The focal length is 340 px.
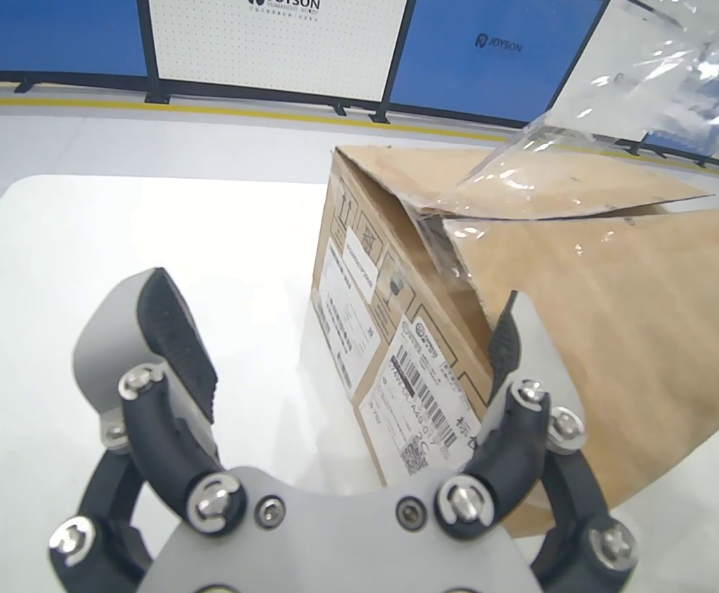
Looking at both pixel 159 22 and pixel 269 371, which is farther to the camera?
pixel 159 22

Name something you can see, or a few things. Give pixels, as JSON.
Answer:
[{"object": "box", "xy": [612, 310]}]

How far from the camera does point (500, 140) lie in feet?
8.93

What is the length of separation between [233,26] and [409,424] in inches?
92.70

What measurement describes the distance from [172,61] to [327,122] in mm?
998

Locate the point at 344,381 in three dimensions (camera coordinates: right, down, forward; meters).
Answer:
(-0.013, 0.073, 0.289)

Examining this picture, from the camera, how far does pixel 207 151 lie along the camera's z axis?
1669 millimetres

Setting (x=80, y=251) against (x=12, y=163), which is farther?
(x=12, y=163)

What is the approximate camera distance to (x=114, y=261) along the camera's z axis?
32.1 cm

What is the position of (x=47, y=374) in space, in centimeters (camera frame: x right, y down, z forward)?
(-24.3, 6.2, 24.0)

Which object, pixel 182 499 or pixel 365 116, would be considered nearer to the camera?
pixel 182 499

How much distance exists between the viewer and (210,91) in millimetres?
1965

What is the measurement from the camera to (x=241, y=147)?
1.76 m

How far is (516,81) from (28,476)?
3281 mm

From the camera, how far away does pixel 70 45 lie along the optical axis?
1551mm

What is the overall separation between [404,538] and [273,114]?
2.48m

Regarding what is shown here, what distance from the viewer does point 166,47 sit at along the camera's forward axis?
5.609 feet

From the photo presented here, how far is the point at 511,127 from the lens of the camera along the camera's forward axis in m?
2.85
